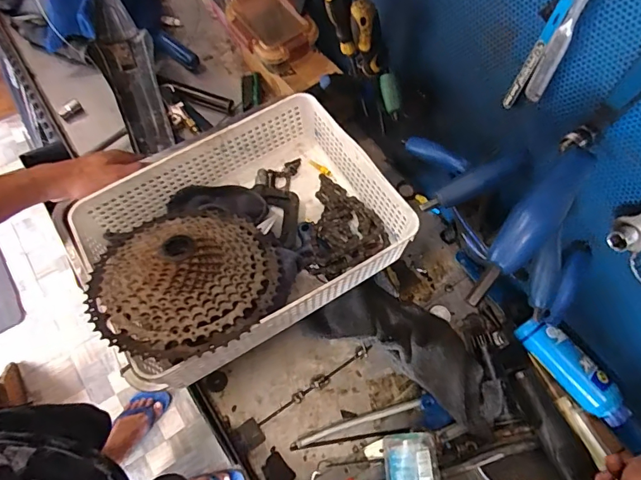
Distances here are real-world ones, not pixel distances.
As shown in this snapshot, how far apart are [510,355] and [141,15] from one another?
795mm

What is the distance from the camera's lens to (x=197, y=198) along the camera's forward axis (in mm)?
557

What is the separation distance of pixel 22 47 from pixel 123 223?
473mm

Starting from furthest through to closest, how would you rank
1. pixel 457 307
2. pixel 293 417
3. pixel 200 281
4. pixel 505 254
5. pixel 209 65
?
pixel 209 65 → pixel 457 307 → pixel 293 417 → pixel 200 281 → pixel 505 254

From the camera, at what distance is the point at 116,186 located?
52.4 cm

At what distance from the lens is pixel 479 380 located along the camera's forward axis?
55.0 centimetres

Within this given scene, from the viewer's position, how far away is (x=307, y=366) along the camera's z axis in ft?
1.944

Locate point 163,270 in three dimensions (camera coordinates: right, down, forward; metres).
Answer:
(-0.151, 0.030, 0.430)

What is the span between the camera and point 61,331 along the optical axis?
4.569ft

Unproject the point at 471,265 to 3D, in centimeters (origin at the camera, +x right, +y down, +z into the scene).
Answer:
(21.9, 3.8, 64.8)

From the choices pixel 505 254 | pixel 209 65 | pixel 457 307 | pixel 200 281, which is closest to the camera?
pixel 505 254

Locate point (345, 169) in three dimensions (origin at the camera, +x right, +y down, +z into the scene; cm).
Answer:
(3.3, -9.2, 58.2)

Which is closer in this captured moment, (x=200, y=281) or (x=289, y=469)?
(x=200, y=281)

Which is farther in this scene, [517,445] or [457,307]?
[457,307]

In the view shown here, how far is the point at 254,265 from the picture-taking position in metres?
0.473

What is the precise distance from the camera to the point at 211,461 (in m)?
1.272

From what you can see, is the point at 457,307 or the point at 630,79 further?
the point at 457,307

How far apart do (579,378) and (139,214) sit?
22.97 inches

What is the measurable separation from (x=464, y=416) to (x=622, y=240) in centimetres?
26.7

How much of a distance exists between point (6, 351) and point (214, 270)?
1.265 meters

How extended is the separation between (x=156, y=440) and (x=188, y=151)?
1.057 meters

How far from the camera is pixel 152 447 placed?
127.5 cm

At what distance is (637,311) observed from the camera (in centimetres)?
46.3
